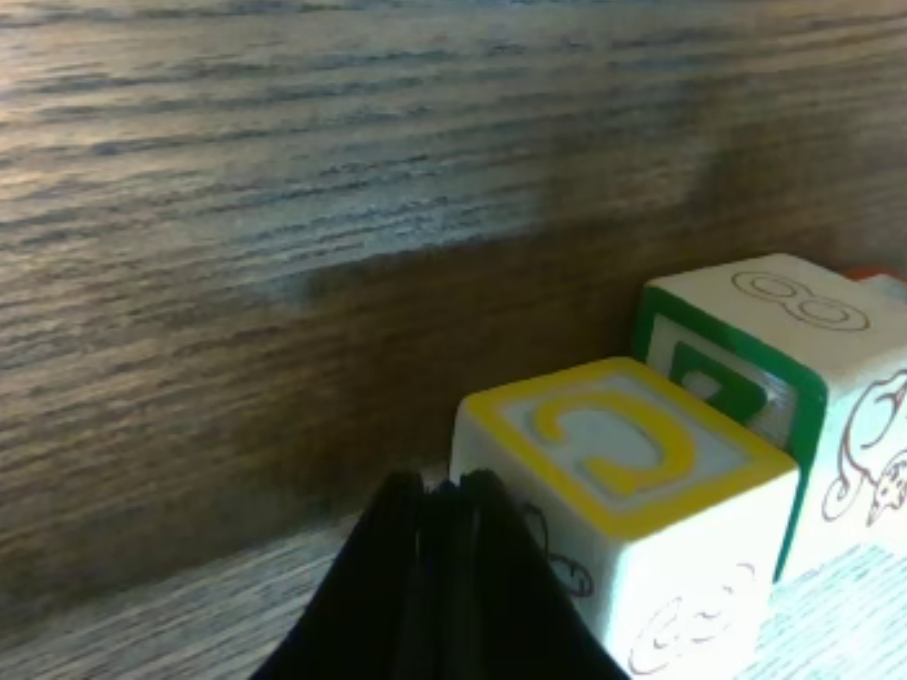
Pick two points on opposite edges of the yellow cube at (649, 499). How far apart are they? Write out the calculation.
True size: about 3.6 cm
Edges: (540, 376), (758, 621)
Size in pixels = sqrt((758 - 540)^2 + (621 - 376)^2) = 328 px
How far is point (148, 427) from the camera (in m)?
0.083
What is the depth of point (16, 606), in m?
0.082
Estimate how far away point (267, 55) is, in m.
0.078
